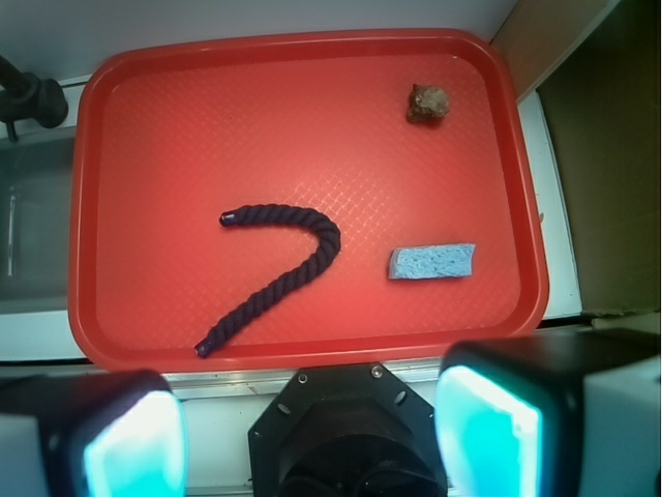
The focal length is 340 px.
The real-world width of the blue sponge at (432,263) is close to 28mm.
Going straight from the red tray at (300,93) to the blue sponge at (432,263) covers 196mm.
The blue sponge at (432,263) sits 284mm from the camera.
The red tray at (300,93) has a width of 408mm.
